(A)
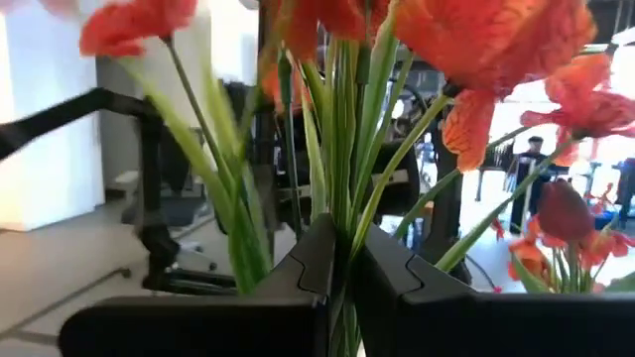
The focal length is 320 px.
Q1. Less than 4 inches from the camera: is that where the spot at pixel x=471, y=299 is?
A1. yes

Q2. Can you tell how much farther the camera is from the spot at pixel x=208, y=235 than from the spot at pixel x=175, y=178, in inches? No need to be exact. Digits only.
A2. 21

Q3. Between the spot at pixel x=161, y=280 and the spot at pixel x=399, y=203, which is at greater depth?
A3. spot at pixel x=161, y=280

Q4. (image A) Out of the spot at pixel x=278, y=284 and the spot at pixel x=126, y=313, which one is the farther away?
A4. spot at pixel x=278, y=284

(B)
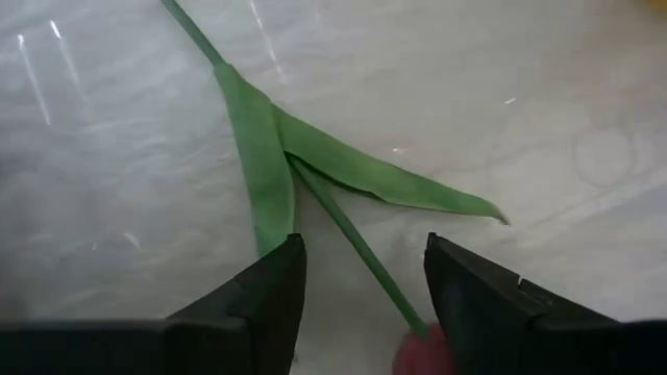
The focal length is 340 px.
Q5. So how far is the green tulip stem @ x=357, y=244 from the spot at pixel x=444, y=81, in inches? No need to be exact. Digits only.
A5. 3

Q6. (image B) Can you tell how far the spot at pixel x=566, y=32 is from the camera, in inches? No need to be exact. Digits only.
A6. 6

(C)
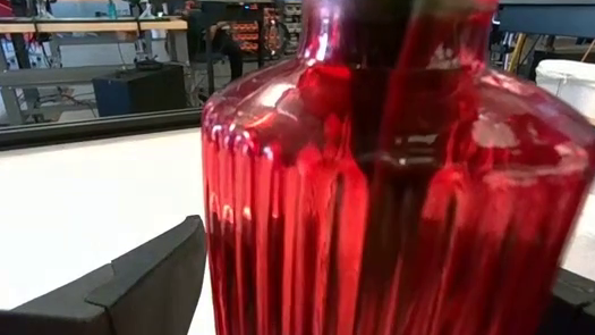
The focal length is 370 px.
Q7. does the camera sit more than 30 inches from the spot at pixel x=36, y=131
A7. no

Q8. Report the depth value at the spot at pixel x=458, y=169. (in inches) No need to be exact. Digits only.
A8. 2

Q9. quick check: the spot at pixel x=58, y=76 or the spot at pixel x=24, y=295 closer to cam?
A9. spot at pixel x=24, y=295

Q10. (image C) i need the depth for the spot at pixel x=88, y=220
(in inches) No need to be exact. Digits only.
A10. 9

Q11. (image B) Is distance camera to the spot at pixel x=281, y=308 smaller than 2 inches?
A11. no

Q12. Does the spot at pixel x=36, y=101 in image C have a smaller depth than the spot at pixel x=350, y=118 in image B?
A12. no

